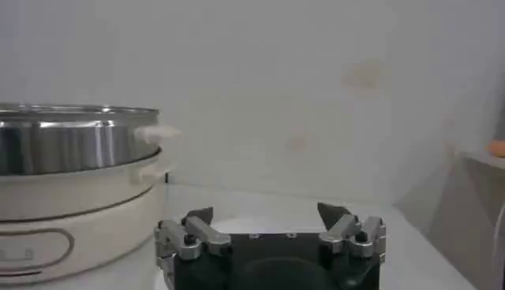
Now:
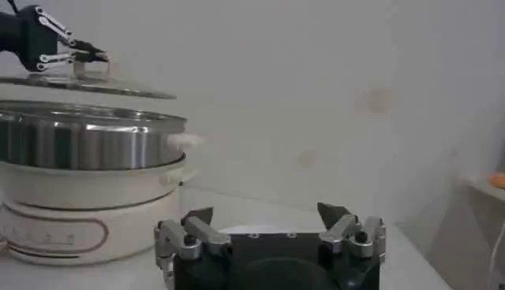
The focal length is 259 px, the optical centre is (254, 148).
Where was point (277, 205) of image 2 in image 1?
[269, 195]
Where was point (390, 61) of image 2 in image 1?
[377, 31]
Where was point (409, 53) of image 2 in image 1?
[396, 21]
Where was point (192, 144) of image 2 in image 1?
[165, 137]
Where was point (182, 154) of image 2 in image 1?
[157, 148]
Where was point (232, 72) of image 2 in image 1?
[209, 58]
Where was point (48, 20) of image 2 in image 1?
out of view
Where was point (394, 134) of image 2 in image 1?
[386, 110]
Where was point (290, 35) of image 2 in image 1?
[268, 11]
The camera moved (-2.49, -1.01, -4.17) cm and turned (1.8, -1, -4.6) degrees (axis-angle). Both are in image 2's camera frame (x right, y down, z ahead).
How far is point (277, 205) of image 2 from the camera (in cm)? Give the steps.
Same point in image 1: (269, 195)
Lens distortion: small
With the camera's turn undone = (269, 195) rotated by (-1.8, 1, 4.6) degrees = (269, 205)
Shift in x = 269 - 277 = -8 px, too small to triangulate
Depth by eye ~ 73.5 cm
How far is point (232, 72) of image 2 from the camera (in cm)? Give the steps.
Same point in image 1: (209, 58)
Lens distortion: small
With the camera's turn undone = (209, 58) rotated by (-1.8, 1, 4.6) degrees = (221, 64)
Shift in x = 221 - 232 = -11 px
Pixels from centre = 221 - 254 = -33 px
Depth = (focal length * move right - pixels from centre * move ahead) / shift = (259 * (-2.49) - (-33) * (-4.17)) / (-11) = (-644.91 - 137.61) / (-11) = -782.52 / (-11) = 71.1 cm
